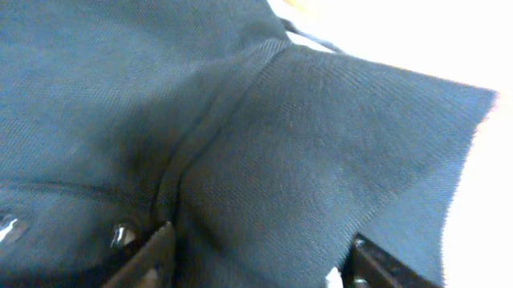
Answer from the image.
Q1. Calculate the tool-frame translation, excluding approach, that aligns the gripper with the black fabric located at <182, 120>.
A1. left by 2.8cm, up by 3.6cm

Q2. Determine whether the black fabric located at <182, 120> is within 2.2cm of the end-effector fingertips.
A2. no

